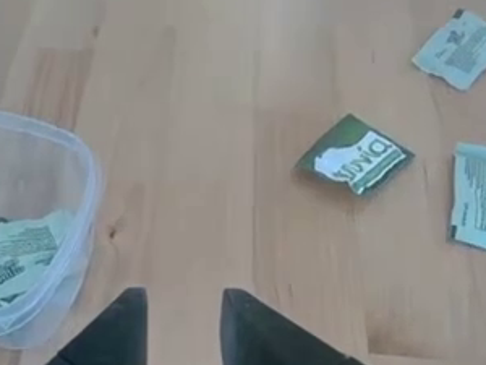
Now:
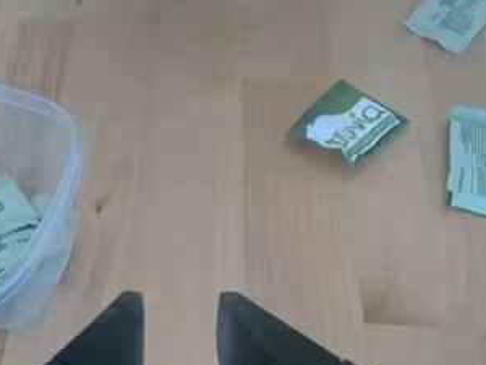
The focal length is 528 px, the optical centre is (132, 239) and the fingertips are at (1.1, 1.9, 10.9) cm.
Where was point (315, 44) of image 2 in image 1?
[324, 78]
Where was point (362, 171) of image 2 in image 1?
[368, 204]
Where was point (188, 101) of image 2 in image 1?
[200, 131]
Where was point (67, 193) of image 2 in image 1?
[84, 220]
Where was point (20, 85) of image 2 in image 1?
[38, 113]
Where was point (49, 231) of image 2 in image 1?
[67, 256]
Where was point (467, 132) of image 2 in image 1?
[471, 167]
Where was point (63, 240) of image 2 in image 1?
[79, 264]
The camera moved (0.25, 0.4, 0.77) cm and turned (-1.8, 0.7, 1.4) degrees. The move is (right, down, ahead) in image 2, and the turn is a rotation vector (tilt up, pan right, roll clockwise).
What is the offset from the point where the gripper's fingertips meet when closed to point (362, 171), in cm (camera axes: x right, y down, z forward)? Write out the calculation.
Match in image 1: (368, 204)
Lens distortion: small
With the camera's turn undone = (368, 204) rotated by (1.8, -0.7, -1.4) degrees = (360, 182)
Disparity in y = 182 - 171 = 11 px
Pixels from centre = 182 - 239 = -57 px
Depth = (focal length * move down - pixels from centre * move ahead) / disparity = (528 * 0.4 - (-57) * 0.77) / 11 = (211.2 - (-43.89)) / 11 = 255.09 / 11 = 23.2 cm
Right of the camera = (x - centre x) * depth / focal length = (362 - 132) * 23.2 / 528 = 10.1 cm
Down from the camera = (y - centre y) * depth / focal length = (171 - 239) * 23.2 / 528 = -3.0 cm
From the fingertips = (right, down, depth) - fingertips = (10.1, -3.0, 23.2) - (1.1, 1.9, 10.9) = (9.0, -4.9, 12.3) cm
If I closed now, would that point be between the fingertips? no
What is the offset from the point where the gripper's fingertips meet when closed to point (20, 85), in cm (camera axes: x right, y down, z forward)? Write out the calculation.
Match in image 1: (38, 113)
Lens distortion: small, but the shift is too small to rely on once the turn is undone
Depth ≈ 27.7 cm
Right of the camera = (x - centre x) * depth / focal length = (20 - 132) * 27.7 / 528 = -5.9 cm
Down from the camera = (y - centre y) * depth / focal length = (85 - 239) * 27.7 / 528 = -8.1 cm
From the fingertips = (right, down, depth) - fingertips = (-5.9, -8.1, 27.7) - (1.1, 1.9, 10.9) = (-7.0, -10.0, 16.8) cm
If I closed now, would that point be between the fingertips? no
